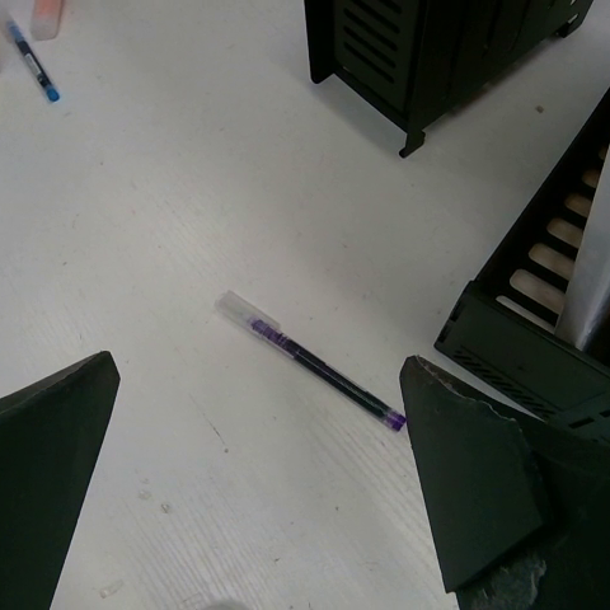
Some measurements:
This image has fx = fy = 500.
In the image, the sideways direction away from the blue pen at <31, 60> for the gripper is right.
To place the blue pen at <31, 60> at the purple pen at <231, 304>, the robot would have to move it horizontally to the right in the image.
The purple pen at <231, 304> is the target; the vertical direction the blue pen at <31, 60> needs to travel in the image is down.
